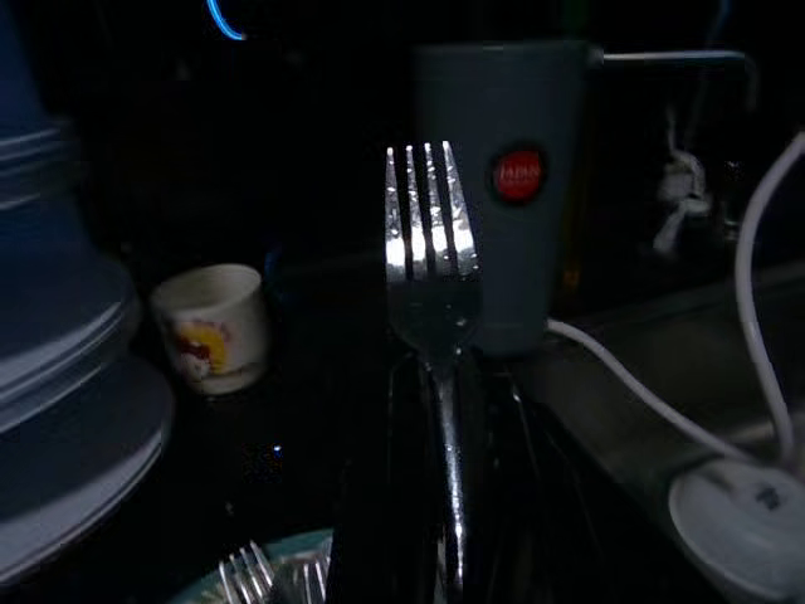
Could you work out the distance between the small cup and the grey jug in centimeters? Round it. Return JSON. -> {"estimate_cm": 25}
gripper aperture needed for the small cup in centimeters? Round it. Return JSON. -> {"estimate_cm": 8}
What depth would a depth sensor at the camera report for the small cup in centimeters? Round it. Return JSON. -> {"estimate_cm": 40}
